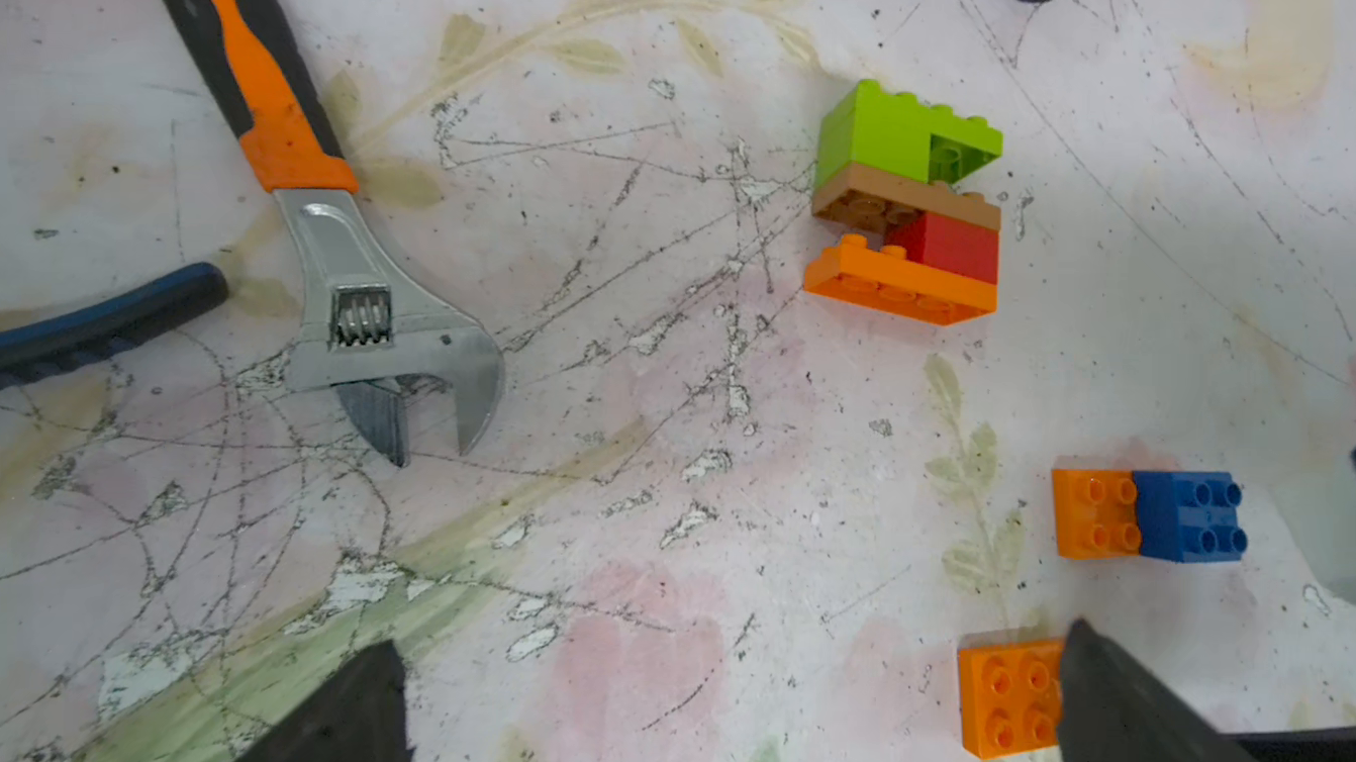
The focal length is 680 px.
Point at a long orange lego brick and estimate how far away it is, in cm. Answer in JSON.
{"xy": [868, 277], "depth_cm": 23.1}
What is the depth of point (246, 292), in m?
0.198
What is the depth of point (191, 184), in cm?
19.9
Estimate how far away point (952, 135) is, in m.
0.254
